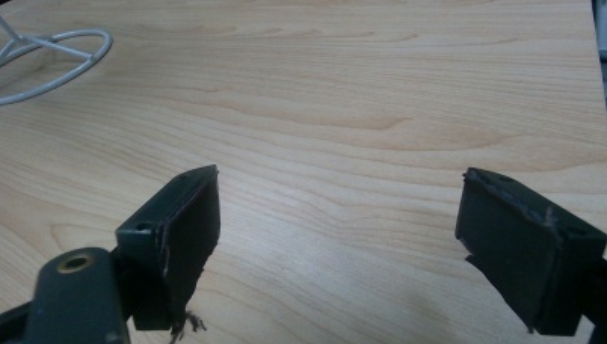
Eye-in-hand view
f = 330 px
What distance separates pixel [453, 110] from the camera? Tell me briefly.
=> Around 18.0 cm.
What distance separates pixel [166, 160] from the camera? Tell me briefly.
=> Around 19.5 cm.
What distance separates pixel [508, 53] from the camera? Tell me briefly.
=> Around 20.7 cm.
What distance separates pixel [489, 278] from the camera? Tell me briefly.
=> Around 8.5 cm.
